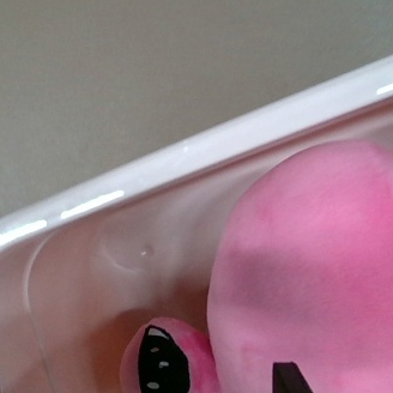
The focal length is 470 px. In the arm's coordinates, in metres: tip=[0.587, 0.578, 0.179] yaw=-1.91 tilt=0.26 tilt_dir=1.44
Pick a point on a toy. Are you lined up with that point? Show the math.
Toy: at (369, 286)
Spot straight below the gripper: (211, 249)
Error right in the image ≈ 0.082 m
Error up in the image ≈ 0.023 m (measured in the arm's xy plane; from this camera angle, the point appears below the landing spot)
Image right, in the arm's axes = (cos(yaw), sin(yaw)) = (cos(-1.91), sin(-1.91)) = (-0.333, -0.943)
Image up, in the arm's axes = (-sin(yaw), cos(yaw)) = (0.943, -0.333)
Move = error right × image right + error up × image up = 0.082 × (-0.333, -0.943) + 0.023 × (0.943, -0.333) = (-0.006, -0.085) m
Goal = tip + move = (0.587, 0.578) + (-0.006, -0.085) = (0.581, 0.493) m
Length of the move = √((-0.006)² + (-0.085)²) = 0.085 m
Lined up (within 0.02 m)? 0.085 ≥ 0.02, so no
